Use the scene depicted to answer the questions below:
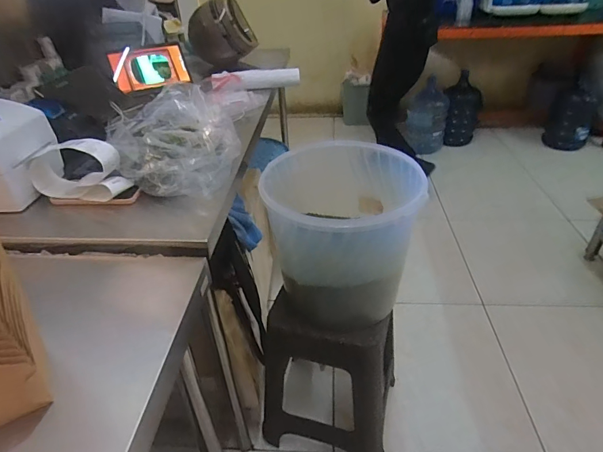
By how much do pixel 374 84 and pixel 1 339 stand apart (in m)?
2.169

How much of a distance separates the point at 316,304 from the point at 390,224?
0.900 ft

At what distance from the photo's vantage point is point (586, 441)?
122.6cm

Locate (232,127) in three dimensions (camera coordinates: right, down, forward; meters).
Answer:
(-0.161, -0.227, 0.907)

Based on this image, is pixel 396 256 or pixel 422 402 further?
pixel 422 402

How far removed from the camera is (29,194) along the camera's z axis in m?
0.747

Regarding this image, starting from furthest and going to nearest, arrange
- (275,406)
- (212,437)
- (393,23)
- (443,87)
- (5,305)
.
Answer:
(443,87)
(393,23)
(275,406)
(212,437)
(5,305)

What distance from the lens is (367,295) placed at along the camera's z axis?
0.877 meters

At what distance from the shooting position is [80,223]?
79.3cm

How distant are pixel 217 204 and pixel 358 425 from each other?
2.235 ft

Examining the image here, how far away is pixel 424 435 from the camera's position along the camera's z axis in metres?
1.239

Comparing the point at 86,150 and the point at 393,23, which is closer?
the point at 86,150

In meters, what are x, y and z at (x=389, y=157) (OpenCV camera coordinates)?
(0.206, -0.161, 0.919)

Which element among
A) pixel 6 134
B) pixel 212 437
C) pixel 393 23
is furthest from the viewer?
pixel 393 23

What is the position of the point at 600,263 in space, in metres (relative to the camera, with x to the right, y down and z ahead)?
(1.301, 0.164, 1.703)

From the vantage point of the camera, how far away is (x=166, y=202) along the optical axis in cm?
79.0

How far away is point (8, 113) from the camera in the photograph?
2.419ft

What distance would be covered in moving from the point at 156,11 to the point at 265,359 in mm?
1441

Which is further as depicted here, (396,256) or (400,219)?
(396,256)

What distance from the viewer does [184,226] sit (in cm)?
79.9

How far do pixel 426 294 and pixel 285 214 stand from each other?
1.168 metres

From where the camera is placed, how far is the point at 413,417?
4.197ft

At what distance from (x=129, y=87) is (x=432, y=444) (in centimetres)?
150.4
